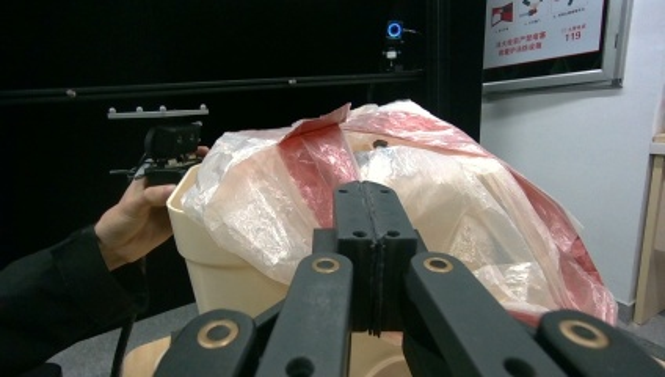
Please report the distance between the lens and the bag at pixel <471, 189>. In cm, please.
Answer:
around 15.2 centimeters
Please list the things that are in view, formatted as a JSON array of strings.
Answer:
["black gripper", "plastic bag", "cream-coloured bin", "human hand", "dark handheld device", "framed sign", "device with a blue ring light"]
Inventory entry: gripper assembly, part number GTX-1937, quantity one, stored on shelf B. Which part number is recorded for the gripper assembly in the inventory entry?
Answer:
GTX-1937
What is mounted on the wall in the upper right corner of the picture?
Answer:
A framed sign
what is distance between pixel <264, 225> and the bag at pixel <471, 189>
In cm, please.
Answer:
around 9.2 centimeters
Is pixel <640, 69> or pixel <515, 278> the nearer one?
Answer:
pixel <515, 278>
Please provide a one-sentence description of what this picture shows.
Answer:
A black robotic gripper is positioned in front of a cream-coloured bin containing a translucent white and red plastic bag, while a person's hand holds a dark device at the left.
